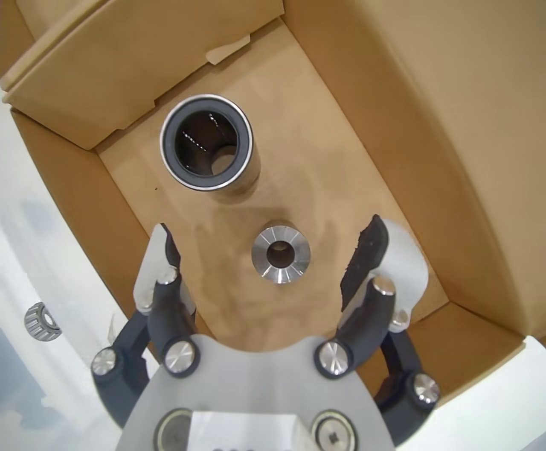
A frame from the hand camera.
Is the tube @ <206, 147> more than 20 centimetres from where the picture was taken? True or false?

false

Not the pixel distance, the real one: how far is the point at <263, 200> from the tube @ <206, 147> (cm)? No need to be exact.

About 6 centimetres.

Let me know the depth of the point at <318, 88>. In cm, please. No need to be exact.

The camera is 16 centimetres from the point at <318, 88>.

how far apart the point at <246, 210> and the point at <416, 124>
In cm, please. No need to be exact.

About 13 centimetres apart.

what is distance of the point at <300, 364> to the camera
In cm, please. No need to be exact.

6 centimetres, roughly.

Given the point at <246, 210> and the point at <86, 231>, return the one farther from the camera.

Looks like the point at <246, 210>.

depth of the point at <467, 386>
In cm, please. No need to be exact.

It's about 11 centimetres away.

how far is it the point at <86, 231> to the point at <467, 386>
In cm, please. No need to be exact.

That's roughly 26 centimetres.

